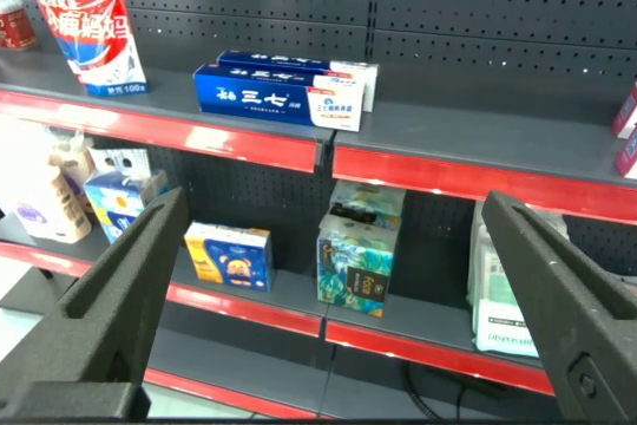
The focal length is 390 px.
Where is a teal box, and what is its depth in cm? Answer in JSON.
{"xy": [354, 243], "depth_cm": 65.1}
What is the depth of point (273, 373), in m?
1.043
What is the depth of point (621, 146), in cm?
49.0
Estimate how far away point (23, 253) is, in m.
0.902
